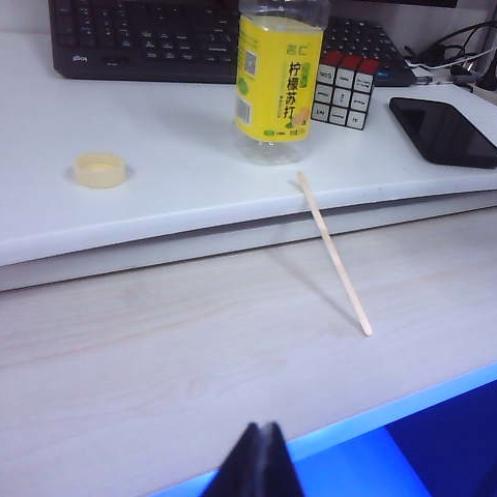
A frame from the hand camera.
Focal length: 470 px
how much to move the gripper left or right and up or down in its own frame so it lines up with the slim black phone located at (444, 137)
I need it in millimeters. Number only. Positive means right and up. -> 139, -52
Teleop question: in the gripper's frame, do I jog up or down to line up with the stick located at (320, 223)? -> down
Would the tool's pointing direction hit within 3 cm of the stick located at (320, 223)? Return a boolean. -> false
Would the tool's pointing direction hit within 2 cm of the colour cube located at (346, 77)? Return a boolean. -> false
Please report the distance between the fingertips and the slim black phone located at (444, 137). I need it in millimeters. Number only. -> 434
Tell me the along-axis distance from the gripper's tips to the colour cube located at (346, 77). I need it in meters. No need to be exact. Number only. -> 0.42
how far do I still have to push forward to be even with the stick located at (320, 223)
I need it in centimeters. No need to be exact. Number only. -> 27
